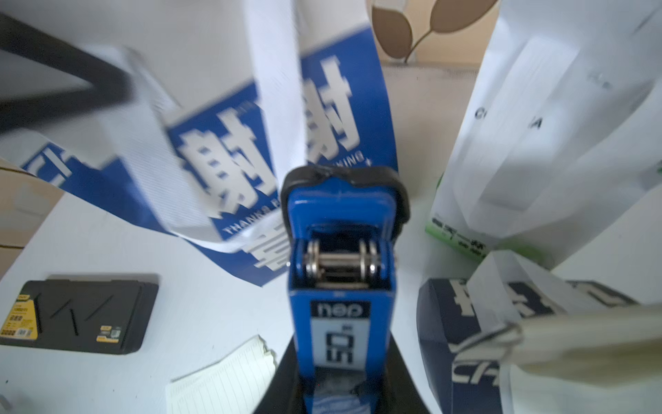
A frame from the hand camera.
Operator: Distance of the surface at [143, 297] from the lens? [meters] Roughly is fine.
Robot: About 0.36 m
Operator: I'm checking: the surface at [389, 139] further than 0.5 m from the camera?
Robot: No
Operator: How far is the surface at [140, 291] from me, looking through this camera? [meters] Roughly is fine.
Robot: About 0.36 m
Operator: Guess how far the surface at [331, 125] is from the lens. [meters] Roughly is fine.
Robot: About 0.19 m
Operator: Work out how far the surface at [169, 291] is from the camera's viewpoint. [meters] Roughly is fine.
Robot: About 0.37 m
Operator: What's the z-distance of the surface at [339, 106] from the camera? [meters] Roughly is fine.
Robot: About 0.19 m
Operator: Give me the depth of the surface at [67, 380]. [meters] Roughly is fine.
Robot: About 0.35 m
Operator: how far away is the surface at [339, 106] from the surface at [67, 380]
[meters] Roughly is fine.
Robot: About 0.54 m
